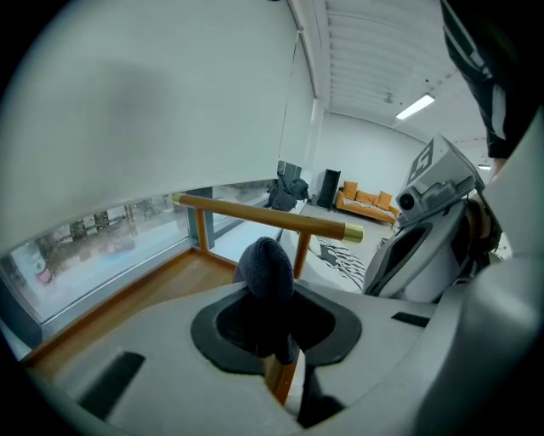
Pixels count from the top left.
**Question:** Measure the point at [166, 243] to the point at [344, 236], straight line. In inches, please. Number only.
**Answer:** 30.0

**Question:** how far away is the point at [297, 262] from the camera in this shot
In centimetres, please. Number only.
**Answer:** 21.3

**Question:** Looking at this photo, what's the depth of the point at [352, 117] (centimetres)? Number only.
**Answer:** 255.7

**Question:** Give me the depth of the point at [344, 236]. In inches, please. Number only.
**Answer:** 6.7

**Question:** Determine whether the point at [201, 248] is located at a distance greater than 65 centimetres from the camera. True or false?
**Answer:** False.

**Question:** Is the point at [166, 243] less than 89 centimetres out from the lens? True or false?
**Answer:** True.

